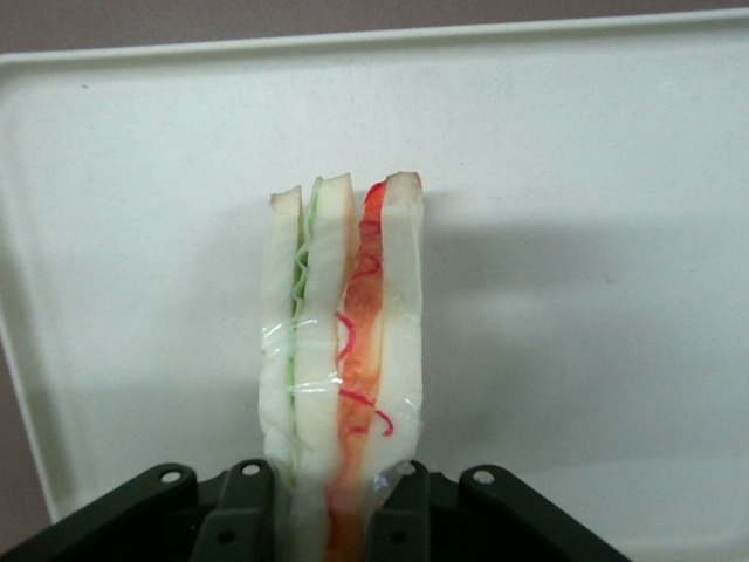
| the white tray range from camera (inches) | 8.3 |
